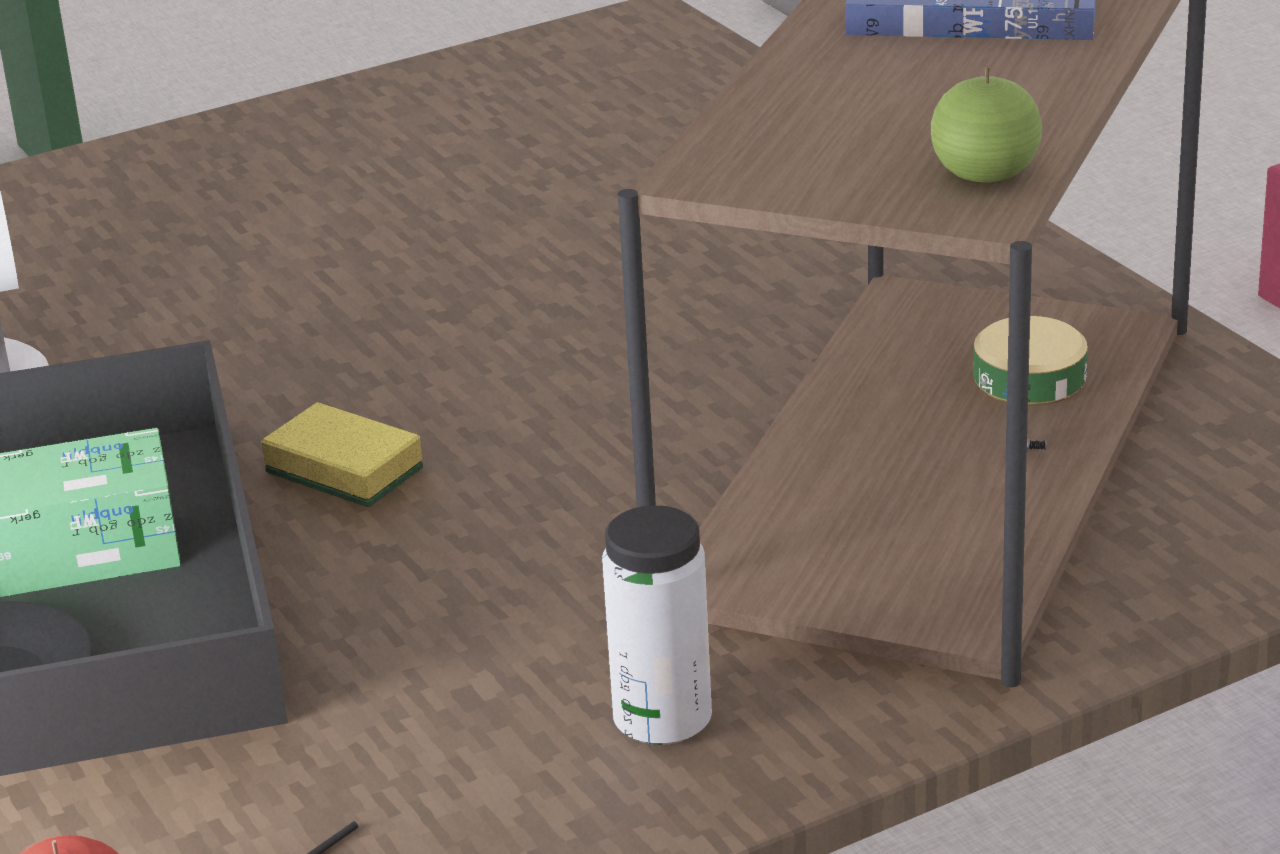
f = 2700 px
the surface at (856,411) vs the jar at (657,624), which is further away the surface at (856,411)
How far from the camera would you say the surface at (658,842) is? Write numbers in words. five feet
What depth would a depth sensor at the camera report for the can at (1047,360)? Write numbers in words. seven feet
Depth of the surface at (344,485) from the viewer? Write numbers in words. seven feet
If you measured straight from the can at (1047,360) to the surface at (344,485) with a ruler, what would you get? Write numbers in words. two feet
